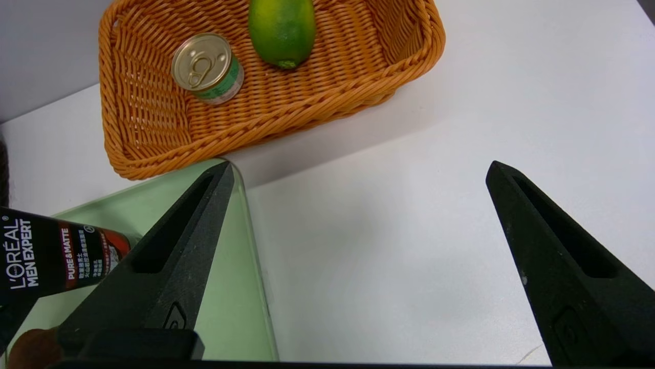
- The tin can seen at (207, 68) or the orange basket seen at (327, 102), which one's closer? Answer in a sentence.
- In this photo, of the orange basket seen at (327, 102) and the tin can seen at (207, 68), the one closer to the camera is the orange basket.
- The point at (107, 183) or the point at (181, 250), which one's closer? Answer in a sentence.
- In this photo, of the point at (181, 250) and the point at (107, 183), the one closer to the camera is the point at (181, 250).
- The point at (507, 58) or the point at (57, 188), which one's closer? Answer in a sentence.
- In this photo, of the point at (57, 188) and the point at (507, 58), the one closer to the camera is the point at (507, 58).
- Find the distance between the point at (181, 73) and the camera. Answer in a sentence.
- The range from the camera to the point at (181, 73) is 335 millimeters.
- Estimate the camera's range to the point at (135, 35). Answer in a sentence.
- The distance from the camera to the point at (135, 35) comes out to 339 millimeters.
